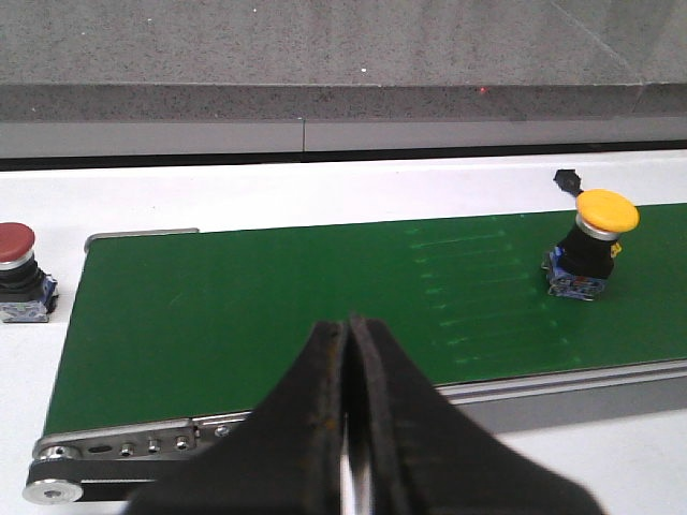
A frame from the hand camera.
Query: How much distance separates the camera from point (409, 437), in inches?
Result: ~2.7 in
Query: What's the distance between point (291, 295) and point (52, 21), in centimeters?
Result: ~44.7 cm
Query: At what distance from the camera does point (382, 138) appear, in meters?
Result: ~0.595 m
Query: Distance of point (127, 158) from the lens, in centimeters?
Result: ~55.9 cm
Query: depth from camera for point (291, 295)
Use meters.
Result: ~0.360 m
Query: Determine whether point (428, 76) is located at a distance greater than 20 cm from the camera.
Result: yes
